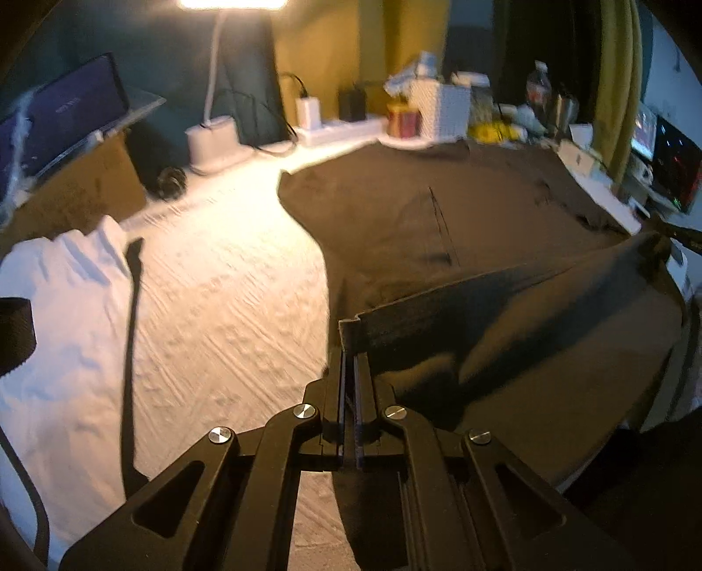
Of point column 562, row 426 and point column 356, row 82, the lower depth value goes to point column 562, row 426.
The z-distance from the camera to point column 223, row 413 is 13.9 centimeters.
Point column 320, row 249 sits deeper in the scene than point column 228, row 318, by 4.5 centimeters.
